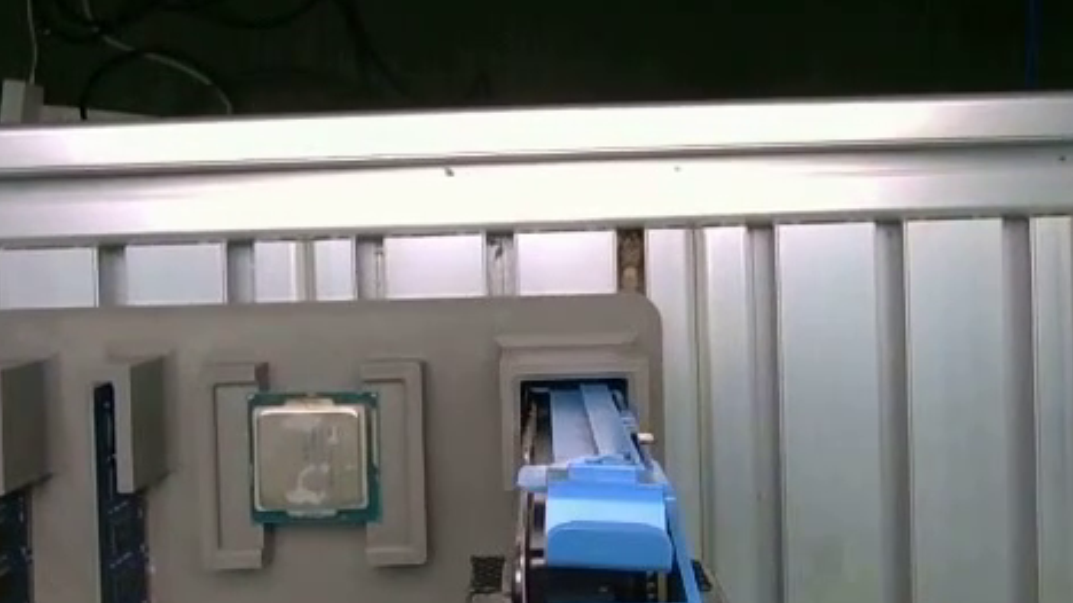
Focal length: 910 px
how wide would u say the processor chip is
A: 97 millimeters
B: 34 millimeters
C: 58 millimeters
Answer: B: 34 millimeters
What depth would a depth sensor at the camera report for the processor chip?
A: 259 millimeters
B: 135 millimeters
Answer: A: 259 millimeters
